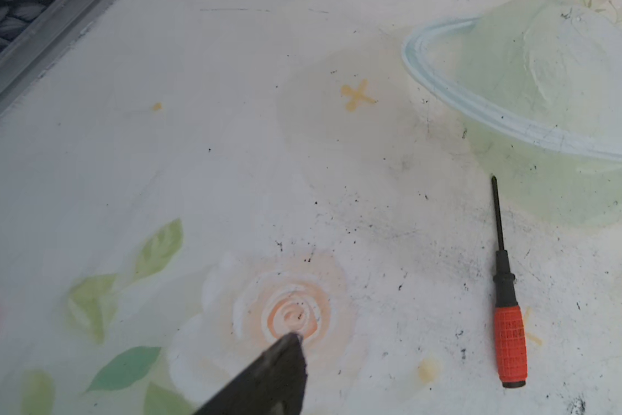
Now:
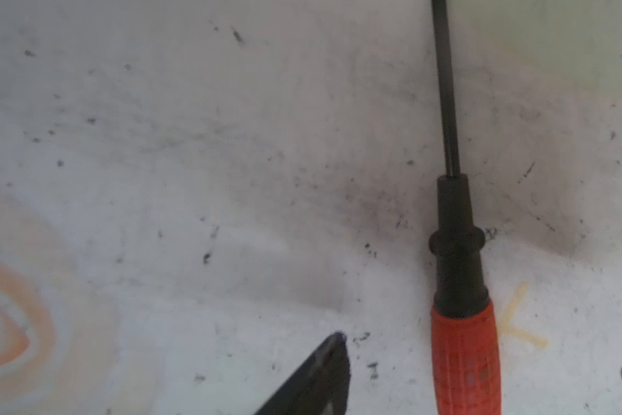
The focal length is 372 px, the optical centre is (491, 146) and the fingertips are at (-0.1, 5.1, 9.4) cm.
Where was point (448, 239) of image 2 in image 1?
[501, 276]
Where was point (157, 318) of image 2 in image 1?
[373, 317]
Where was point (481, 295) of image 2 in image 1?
[515, 302]
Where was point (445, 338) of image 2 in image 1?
[499, 318]
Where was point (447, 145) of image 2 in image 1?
[498, 238]
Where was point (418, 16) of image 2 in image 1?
[487, 192]
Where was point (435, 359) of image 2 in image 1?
[497, 332]
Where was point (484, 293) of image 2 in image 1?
[516, 302]
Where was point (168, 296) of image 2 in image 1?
[381, 306]
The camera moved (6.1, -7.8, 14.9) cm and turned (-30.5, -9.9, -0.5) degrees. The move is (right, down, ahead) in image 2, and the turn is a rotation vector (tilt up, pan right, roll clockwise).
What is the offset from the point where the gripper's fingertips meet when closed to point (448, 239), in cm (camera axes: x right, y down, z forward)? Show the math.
Match in image 1: (501, 276)
Lens distortion: small, but non-square pixels can throw off triangulation
Depth by eye ≈ 9.9 cm
Right of the camera ≈ -1.1 cm
Down from the camera ≈ 2.3 cm
Offset = (right, down, depth) - fingertips = (-1.1, 2.3, 9.9) - (-0.1, 5.1, 9.4) = (-1.0, -2.8, 0.5) cm
Between the fingers? no
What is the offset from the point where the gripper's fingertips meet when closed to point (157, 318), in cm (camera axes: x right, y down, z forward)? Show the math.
Match in image 1: (373, 317)
Lens distortion: small
With the camera's turn undone = (373, 317) rotated by (30.5, 9.9, 0.5) degrees = (448, 105)
Disparity in x = 448 - 157 = 291 px
Pixels from centre = 448 - 491 = -43 px
Depth = (focal length · move right - pixels from centre · move ahead) / disparity = (372 · 6.1 - (-43) · 14.9) / 291 = (2269.2 - (-640.7)) / 291 = 2909.9 / 291 = 10.0 cm
Right of the camera ≈ -9.0 cm
Down from the camera ≈ 4.3 cm
Offset = (right, down, depth) - fingertips = (-9.0, 4.3, 10.0) - (-0.1, 5.1, 9.4) = (-8.9, -0.8, 0.6) cm
Between the fingers? no
